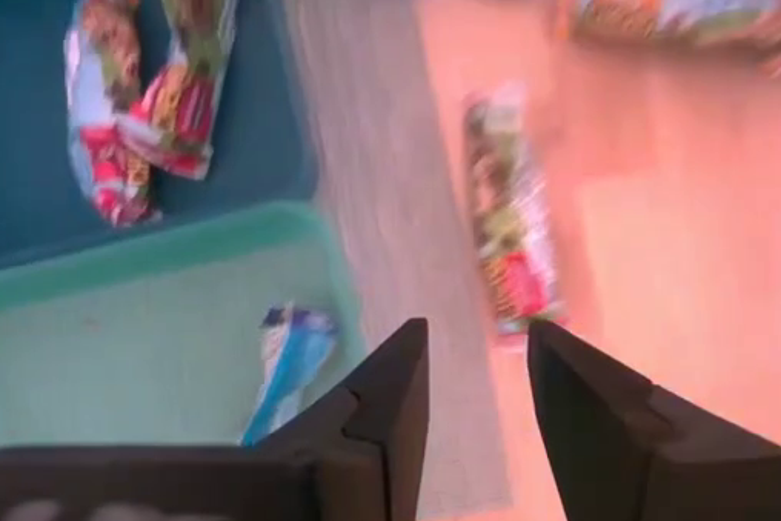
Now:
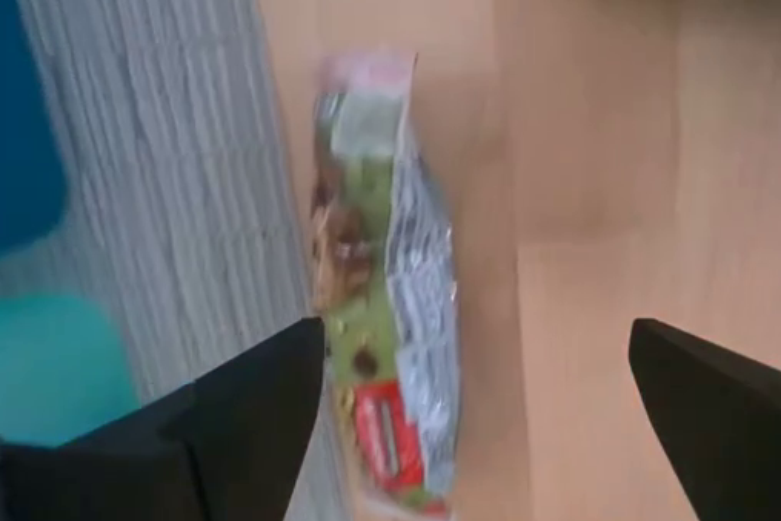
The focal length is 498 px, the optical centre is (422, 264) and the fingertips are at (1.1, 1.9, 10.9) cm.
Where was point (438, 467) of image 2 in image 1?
[553, 304]
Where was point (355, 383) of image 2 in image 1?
[502, 253]
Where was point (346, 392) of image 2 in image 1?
[496, 260]
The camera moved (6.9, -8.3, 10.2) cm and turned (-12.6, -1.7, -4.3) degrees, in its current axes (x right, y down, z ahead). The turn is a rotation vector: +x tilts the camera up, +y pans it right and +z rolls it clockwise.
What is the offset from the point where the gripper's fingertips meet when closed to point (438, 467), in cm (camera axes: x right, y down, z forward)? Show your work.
Match in image 1: (553, 304)
Lens distortion: small
Corrected for the turn = (553, 304) rotated by (12.6, 1.7, 4.3) degrees = (570, 204)
Disparity in y = 204 - 467 = -263 px
Pixels from centre = 204 - 264 = -60 px
Depth = (focal length * move down - pixels from centre * move ahead) / disparity = (498 * (-8.3) - (-60) * 10.2) / (-263) = (-4133.4 - (-612)) / (-263) = -3521.4 / (-263) = 13.4 cm
Right of the camera = (x - centre x) * depth / focal length = (438 - 422) * 13.4 / 498 = 0.4 cm
Down from the camera = (y - centre y) * depth / focal length = (467 - 264) * 13.4 / 498 = 5.5 cm
Offset = (right, down, depth) - fingertips = (0.4, 5.5, 13.4) - (1.1, 1.9, 10.9) = (-0.7, 3.6, 2.5) cm
Between the fingers? no
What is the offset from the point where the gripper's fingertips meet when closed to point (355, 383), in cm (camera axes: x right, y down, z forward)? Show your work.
Match in image 1: (502, 253)
Lens distortion: small
Corrected for the turn = (502, 253) rotated by (12.6, 1.7, 4.3) degrees = (525, 148)
Disparity in y = 148 - 383 = -235 px
Pixels from centre = 148 - 264 = -116 px
Depth = (focal length * move down - pixels from centre * move ahead) / disparity = (498 * (-8.3) - (-116) * 10.2) / (-235) = (-4133.4 - (-1183.2)) / (-235) = -2950.2 / (-235) = 12.6 cm
Right of the camera = (x - centre x) * depth / focal length = (355 - 422) * 12.6 / 498 = -1.7 cm
Down from the camera = (y - centre y) * depth / focal length = (383 - 264) * 12.6 / 498 = 3.0 cm
Offset = (right, down, depth) - fingertips = (-1.7, 3.0, 12.6) - (1.1, 1.9, 10.9) = (-2.8, 1.1, 1.7) cm
Between the fingers? maybe
